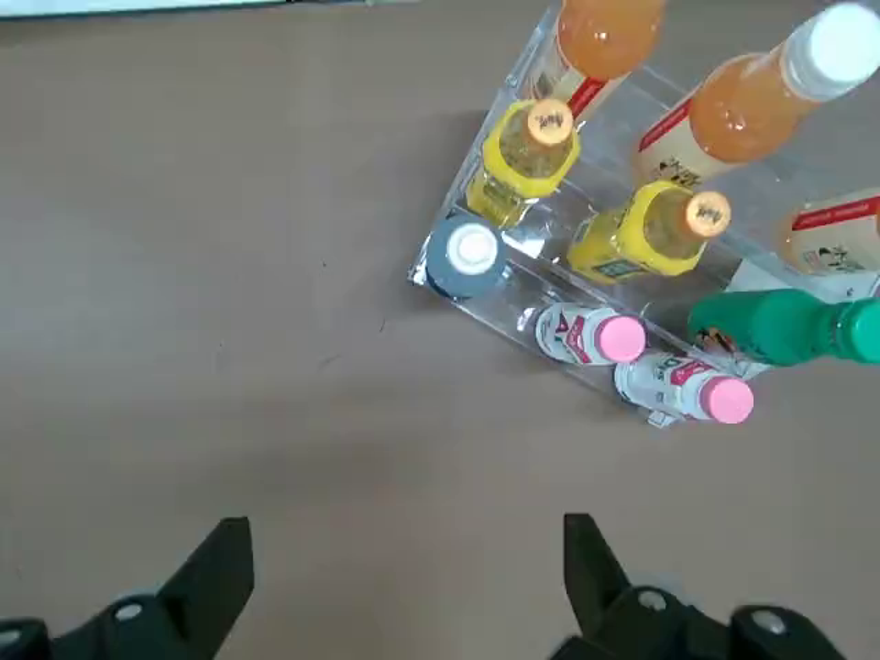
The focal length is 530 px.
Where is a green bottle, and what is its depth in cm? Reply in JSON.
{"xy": [770, 327], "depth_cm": 42.7}
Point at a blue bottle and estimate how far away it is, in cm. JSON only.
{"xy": [465, 253], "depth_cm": 41.0}
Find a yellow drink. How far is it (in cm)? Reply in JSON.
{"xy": [530, 158], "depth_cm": 34.7}
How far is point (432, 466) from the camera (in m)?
0.640
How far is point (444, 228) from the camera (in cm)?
44.7
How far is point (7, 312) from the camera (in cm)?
61.0
